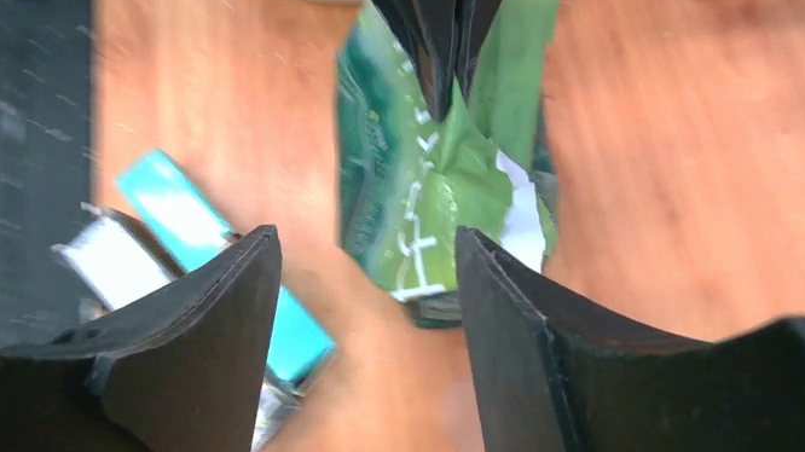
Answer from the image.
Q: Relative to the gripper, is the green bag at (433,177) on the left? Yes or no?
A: No
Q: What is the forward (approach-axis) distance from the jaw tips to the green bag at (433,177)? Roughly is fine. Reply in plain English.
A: In the pointing direction, the distance still to close between the jaws and the green bag at (433,177) is 6 centimeters.
